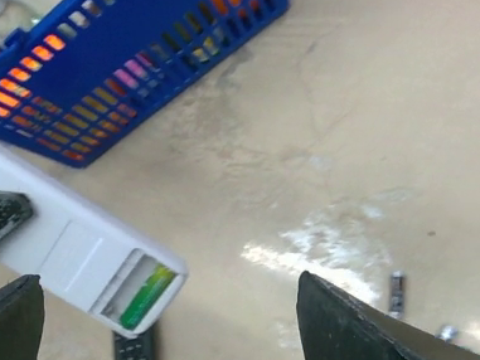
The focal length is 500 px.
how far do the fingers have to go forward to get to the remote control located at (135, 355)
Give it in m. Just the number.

0.129

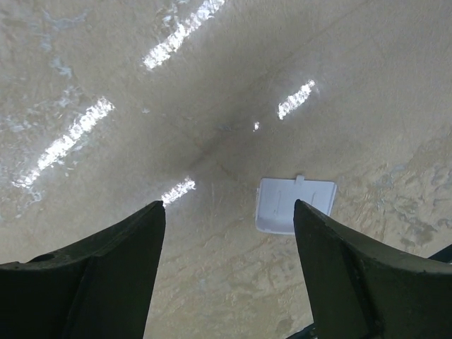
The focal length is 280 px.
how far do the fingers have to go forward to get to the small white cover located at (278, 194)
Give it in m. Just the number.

0.022

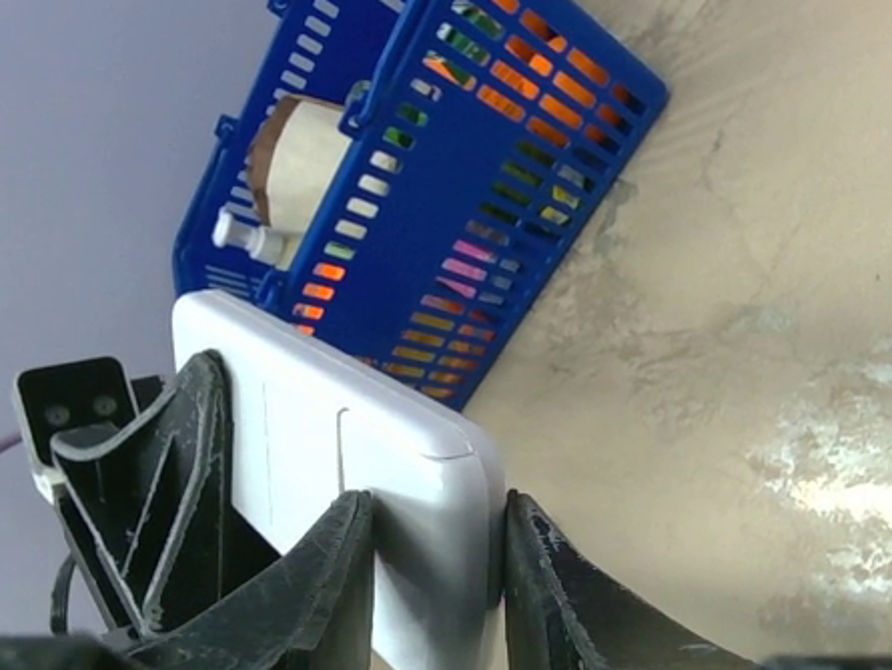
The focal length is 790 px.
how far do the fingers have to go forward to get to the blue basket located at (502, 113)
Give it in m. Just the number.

0.376

